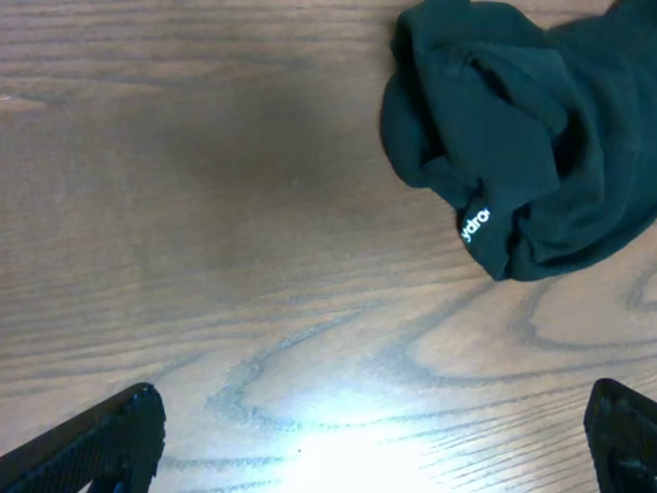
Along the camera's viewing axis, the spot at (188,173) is 30.9 cm out.
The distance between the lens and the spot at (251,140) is 31.6 cm.
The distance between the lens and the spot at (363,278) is 30.9 cm.
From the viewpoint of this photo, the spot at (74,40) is 31.6 cm away.
